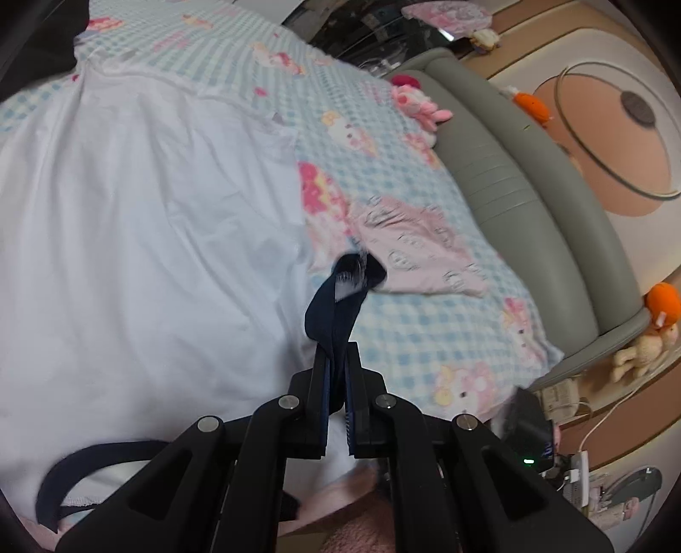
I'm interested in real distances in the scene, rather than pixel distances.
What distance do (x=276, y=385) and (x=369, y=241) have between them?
24.4 cm

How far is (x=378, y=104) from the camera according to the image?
690 millimetres

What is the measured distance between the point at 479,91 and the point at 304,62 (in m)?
0.737

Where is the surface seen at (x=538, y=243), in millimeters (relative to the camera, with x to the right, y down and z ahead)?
(607, -110, 595)

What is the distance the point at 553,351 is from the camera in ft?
1.613

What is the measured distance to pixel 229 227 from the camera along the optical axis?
204 millimetres

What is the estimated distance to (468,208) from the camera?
0.714 meters

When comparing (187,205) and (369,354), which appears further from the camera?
(369,354)

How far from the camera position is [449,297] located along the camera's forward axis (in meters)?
0.362

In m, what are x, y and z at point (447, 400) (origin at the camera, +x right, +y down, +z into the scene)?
(0.145, 0.153, 0.285)

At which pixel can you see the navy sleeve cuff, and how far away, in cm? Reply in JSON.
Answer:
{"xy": [341, 293], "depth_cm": 13.0}

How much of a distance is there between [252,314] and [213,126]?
254mm

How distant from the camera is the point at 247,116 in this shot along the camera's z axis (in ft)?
1.049

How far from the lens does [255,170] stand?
279 mm

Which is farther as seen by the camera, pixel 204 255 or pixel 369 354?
pixel 369 354

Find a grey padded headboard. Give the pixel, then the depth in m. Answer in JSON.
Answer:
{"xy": [523, 203], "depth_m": 0.637}

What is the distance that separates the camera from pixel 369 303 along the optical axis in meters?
0.304

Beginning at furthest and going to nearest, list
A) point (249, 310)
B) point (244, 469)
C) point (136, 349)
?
point (249, 310)
point (136, 349)
point (244, 469)

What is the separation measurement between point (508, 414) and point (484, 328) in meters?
0.271
